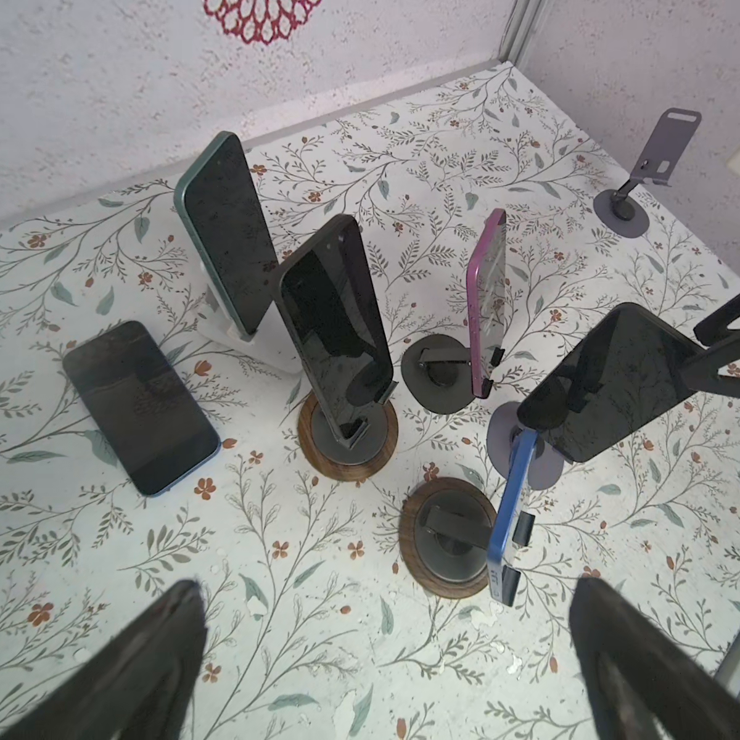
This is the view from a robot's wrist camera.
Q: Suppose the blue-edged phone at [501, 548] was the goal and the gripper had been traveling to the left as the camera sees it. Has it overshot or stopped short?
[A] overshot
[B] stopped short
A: A
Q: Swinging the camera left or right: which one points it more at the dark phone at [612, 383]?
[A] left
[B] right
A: B
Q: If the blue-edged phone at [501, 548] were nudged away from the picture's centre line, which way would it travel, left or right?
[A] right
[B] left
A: A
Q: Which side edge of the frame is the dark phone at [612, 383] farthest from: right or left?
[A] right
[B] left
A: B
